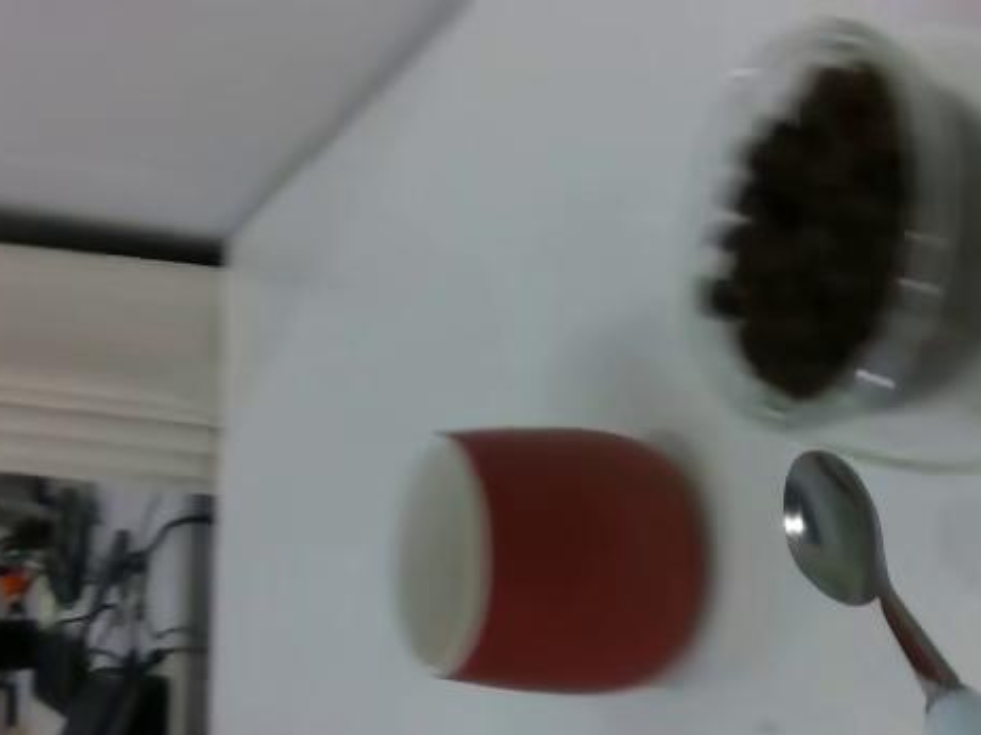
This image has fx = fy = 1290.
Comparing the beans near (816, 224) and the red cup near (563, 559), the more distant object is the red cup.
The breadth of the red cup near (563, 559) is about 10.9 cm.
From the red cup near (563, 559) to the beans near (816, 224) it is 14.9 cm.
